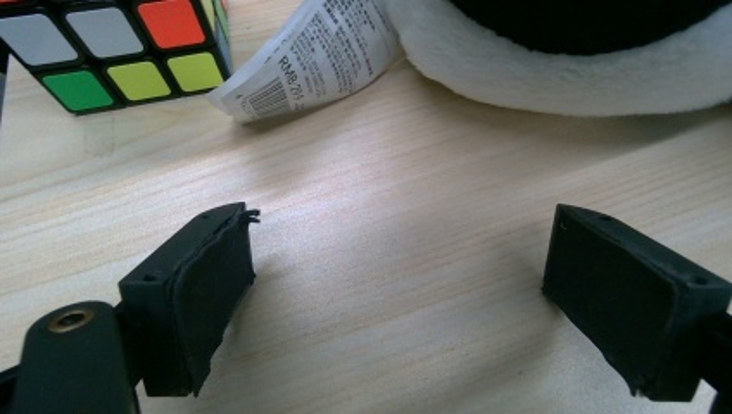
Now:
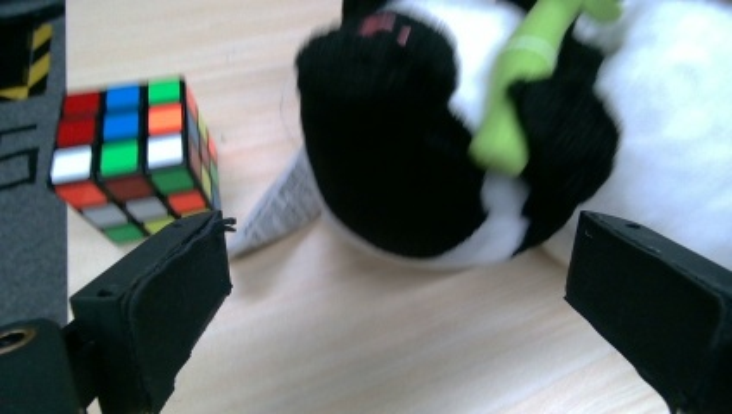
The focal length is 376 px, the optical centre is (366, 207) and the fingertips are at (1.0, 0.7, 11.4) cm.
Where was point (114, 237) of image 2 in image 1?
[71, 102]
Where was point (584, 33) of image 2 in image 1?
out of view
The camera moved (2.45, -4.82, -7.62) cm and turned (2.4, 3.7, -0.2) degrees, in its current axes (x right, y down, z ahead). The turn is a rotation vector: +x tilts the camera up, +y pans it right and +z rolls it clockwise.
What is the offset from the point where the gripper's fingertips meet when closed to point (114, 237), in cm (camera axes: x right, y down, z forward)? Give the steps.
Same point in image 1: (71, 102)
Lens distortion: small
Corrected for the turn = (71, 102) rotated by (-2.4, -3.7, 0.2) degrees = (34, 112)
Shift in y = 112 - 237 = -125 px
Pixels from centre = 112 - 207 = -95 px
Depth = (focal length * move down - pixels from centre * move ahead) / shift = (376 * (-4.82) - (-95) * (-7.62)) / (-125) = (-1812.32 - 723.9) / (-125) = -2536.22 / (-125) = 20.3 cm
Right of the camera = (x - centre x) * depth / focal length = (114 - 366) * 20.3 / 376 = -13.6 cm
Down from the camera = (y - centre y) * depth / focal length = (237 - 207) * 20.3 / 376 = 1.6 cm
Offset = (right, down, depth) - fingertips = (-13.6, 1.6, 20.3) - (1.0, 0.7, 11.4) = (-14.6, 0.9, 8.9) cm
Is that point where the fingertips would close? no
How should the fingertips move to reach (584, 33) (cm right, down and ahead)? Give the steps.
Same point in image 1: out of view, so can't triangulate
Depth: about 14.9 cm
Right of the camera: about 8.8 cm
Down from the camera: about -7.0 cm
Offset = (right, down, depth) - fingertips = (8.8, -7.0, 14.9) - (1.0, 0.7, 11.4) = (7.8, -7.7, 3.5) cm
Is that point where the fingertips would close? no
